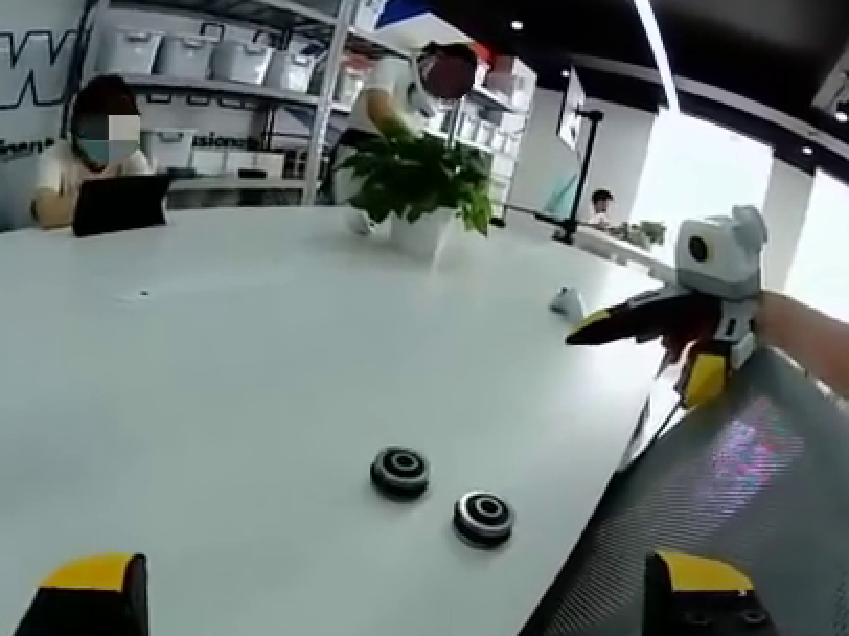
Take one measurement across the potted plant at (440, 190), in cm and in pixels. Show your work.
Real size ≈ 31.6 cm
Edge pixels: (355, 207), (489, 181)
Apparent size = √((489 - 355)² + (207 - 181)²) = 136 px
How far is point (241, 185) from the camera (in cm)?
220.0
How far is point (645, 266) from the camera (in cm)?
321.0
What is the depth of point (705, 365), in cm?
26.7
